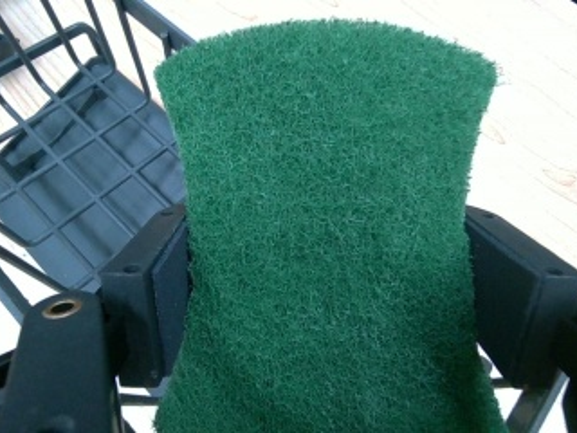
The estimated depth of the surface at (18, 202) from the camera is 187 mm.
The surface at (334, 412) sits 79 mm from the camera.
The depth of the surface at (190, 130) is 82 mm.
In camera coordinates, the surface at (453, 85) has a depth of 77 mm.
Seen from the camera, the surface at (235, 258) lies at a depth of 82 mm.
